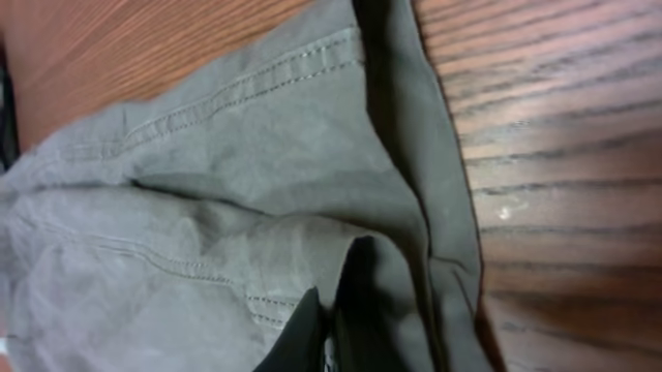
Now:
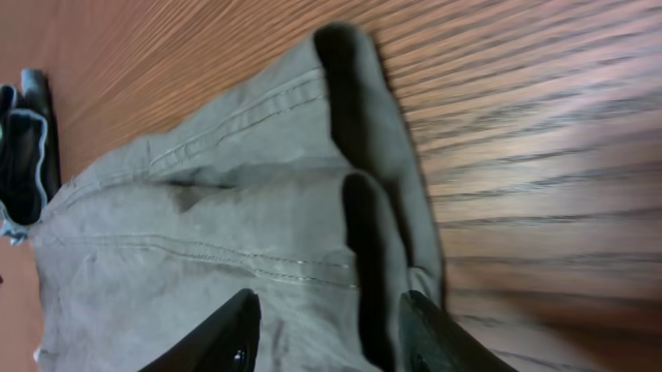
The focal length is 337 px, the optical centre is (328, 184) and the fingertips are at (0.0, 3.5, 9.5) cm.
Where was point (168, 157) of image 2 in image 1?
[146, 129]
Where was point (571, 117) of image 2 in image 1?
[659, 62]
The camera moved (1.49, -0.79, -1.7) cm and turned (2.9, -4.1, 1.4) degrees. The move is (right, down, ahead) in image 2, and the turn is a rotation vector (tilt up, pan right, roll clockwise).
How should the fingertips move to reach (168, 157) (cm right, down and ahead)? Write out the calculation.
Match in image 1: (146, 129)
Lens distortion: small
Corrected for the turn = (146, 129) rotated by (-2.9, 4.1, -1.4) degrees = (176, 152)
Disparity in x = 176 - 168 = 8 px, too small to triangulate
Depth: about 20.5 cm
Right of the camera = (x - centre x) * depth / focal length = (168 - 328) * 20.5 / 337 = -9.7 cm
Down from the camera = (y - centre y) * depth / focal length = (157 - 184) * 20.5 / 337 = -1.6 cm
Offset = (right, down, depth) - fingertips = (-9.7, -1.6, 20.5) - (0.0, 3.5, 9.5) = (-9.7, -5.1, 11.0) cm
Between the fingers? no
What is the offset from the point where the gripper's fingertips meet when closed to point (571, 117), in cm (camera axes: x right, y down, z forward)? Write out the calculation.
Match in image 1: (659, 62)
Lens distortion: small
Corrected for the turn = (659, 62) rotated by (-2.9, 4.1, -1.4) degrees = (700, 64)
Disparity in x = 700 - 571 = 129 px
Pixels from centre = 700 - 328 = 372 px
Depth = (focal length * move right - pixels from centre * move ahead) / disparity = (337 * 1.49 - 372 * (-1.7)) / 129 = (502.13 - (-632.4)) / 129 = 1134.53 / 129 = 8.8 cm
Right of the camera = (x - centre x) * depth / focal length = (571 - 328) * 8.8 / 337 = 6.3 cm
Down from the camera = (y - centre y) * depth / focal length = (117 - 184) * 8.8 / 337 = -1.7 cm
Offset = (right, down, depth) - fingertips = (6.3, -1.7, 8.8) - (0.0, 3.5, 9.5) = (6.3, -5.2, -0.7) cm
Between the fingers? no
